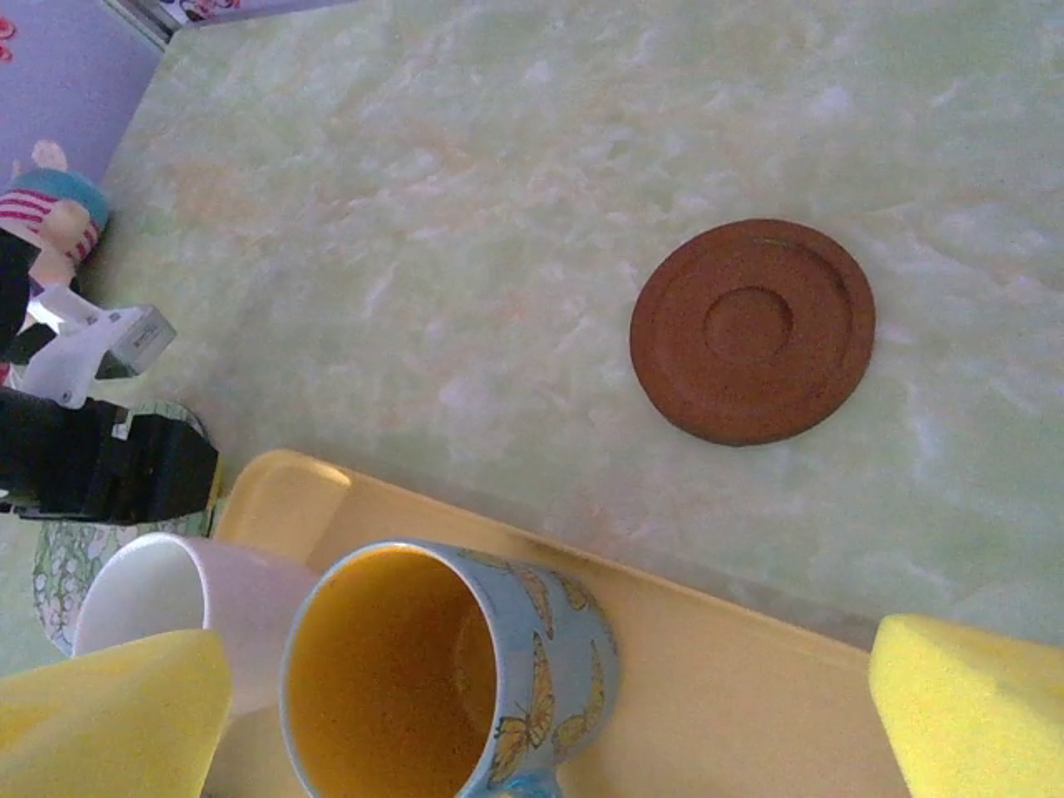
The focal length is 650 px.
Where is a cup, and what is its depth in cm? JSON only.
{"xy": [453, 672], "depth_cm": 30.1}
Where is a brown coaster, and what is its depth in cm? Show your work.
Position in the image: (755, 320)
Edges: (630, 332), (873, 332)
Span in the image = 873 - 630 = 243 px
Physical span ≈ 10.8 cm
Depth = focal length × physical span / span in the image = 650 × 10.8 / 243 = 28.9 cm
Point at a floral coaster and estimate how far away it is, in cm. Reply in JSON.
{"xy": [75, 549], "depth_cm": 46.4}
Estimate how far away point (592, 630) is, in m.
0.26
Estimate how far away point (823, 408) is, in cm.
27.5
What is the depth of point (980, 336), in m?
0.27
